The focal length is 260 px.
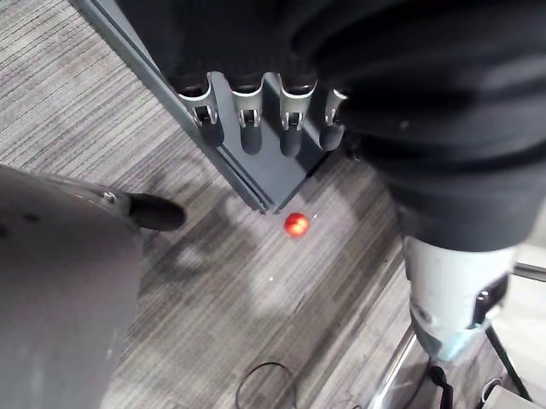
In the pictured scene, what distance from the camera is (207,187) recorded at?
1.979 feet

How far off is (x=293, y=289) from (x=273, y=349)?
0.163 m

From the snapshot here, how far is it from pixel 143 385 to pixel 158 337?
0.338 feet

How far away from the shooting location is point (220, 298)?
0.621 m

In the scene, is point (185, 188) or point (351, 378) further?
point (351, 378)

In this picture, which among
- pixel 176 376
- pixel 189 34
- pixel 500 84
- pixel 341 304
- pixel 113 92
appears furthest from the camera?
pixel 341 304

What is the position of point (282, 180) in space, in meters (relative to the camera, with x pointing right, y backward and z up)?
(0.003, -0.530, 0.064)

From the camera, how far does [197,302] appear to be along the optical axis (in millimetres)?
601

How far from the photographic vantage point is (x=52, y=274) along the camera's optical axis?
14.1 cm

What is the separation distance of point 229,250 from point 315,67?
593 millimetres

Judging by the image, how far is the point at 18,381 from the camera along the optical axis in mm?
117

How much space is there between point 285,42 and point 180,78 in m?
0.048

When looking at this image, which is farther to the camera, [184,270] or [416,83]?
[184,270]

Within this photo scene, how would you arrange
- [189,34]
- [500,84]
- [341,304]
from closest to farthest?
1. [500,84]
2. [189,34]
3. [341,304]

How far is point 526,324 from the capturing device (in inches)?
33.41

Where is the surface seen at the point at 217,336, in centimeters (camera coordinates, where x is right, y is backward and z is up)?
(-15.2, -62.1, -30.0)

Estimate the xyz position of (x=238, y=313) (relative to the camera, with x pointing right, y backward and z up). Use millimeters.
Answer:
(-106, -639, -250)

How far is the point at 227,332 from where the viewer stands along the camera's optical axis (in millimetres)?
629

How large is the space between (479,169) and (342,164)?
0.708 meters

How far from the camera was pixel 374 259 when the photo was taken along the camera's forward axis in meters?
0.805

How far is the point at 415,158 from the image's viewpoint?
0.065 metres

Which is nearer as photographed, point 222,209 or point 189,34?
point 189,34
